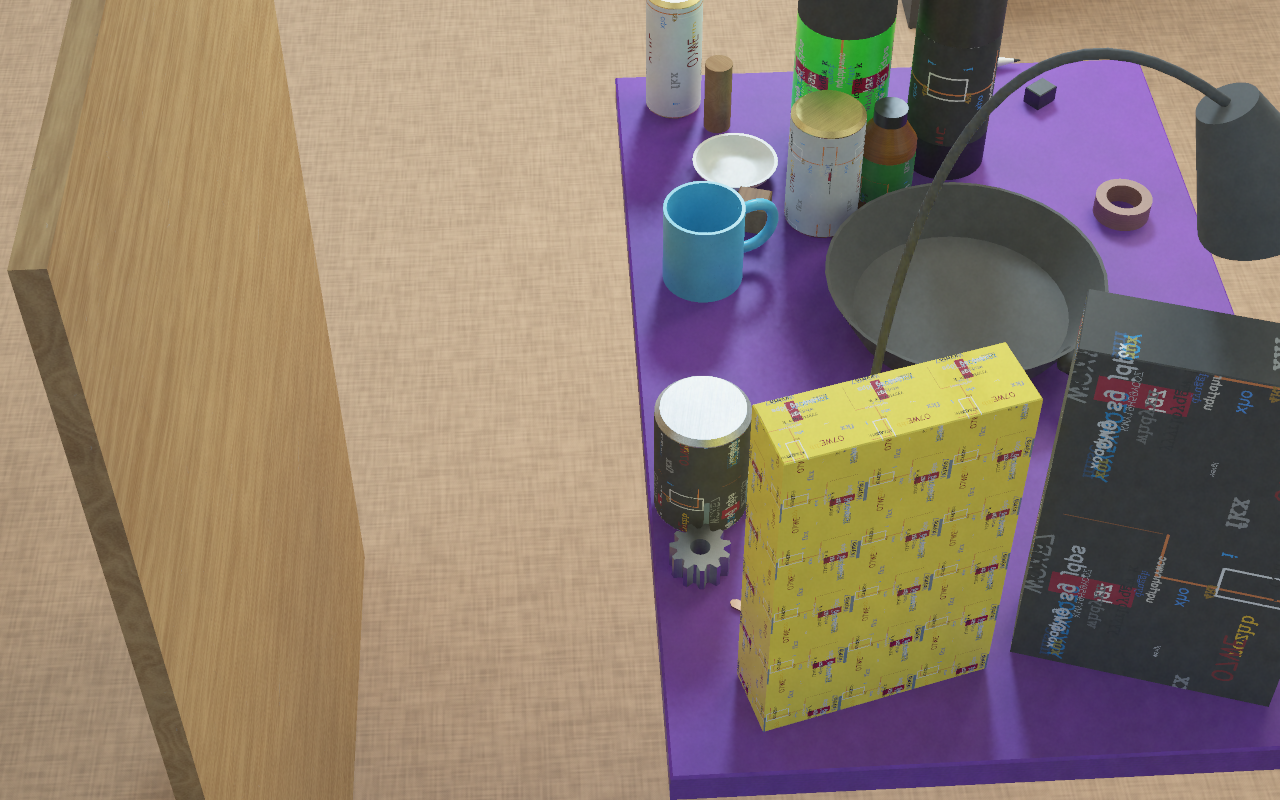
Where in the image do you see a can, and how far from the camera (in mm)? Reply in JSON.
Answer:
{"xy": [701, 453], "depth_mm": 1473}

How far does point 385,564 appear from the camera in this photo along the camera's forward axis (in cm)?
247.3

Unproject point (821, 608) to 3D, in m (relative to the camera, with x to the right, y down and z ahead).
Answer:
(0.122, 0.140, 1.334)

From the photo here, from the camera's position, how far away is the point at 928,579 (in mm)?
1352

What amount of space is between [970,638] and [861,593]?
0.129m

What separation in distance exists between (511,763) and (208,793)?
0.920 metres

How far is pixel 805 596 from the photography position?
4.325 feet

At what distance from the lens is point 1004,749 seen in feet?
4.630

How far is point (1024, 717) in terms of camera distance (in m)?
1.430

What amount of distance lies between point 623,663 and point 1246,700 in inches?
41.09

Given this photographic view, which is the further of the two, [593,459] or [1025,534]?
[593,459]

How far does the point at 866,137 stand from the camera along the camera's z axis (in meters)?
1.754

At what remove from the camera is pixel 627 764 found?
227.1cm

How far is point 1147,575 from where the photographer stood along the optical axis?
1369mm

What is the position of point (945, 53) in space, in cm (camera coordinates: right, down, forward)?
(26.8, -30.4, 174.0)

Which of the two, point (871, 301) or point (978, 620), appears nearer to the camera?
point (978, 620)

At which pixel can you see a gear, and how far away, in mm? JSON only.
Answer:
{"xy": [699, 556], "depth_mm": 1504}

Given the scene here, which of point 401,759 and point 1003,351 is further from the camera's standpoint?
point 401,759

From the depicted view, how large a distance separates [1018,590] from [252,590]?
609 millimetres
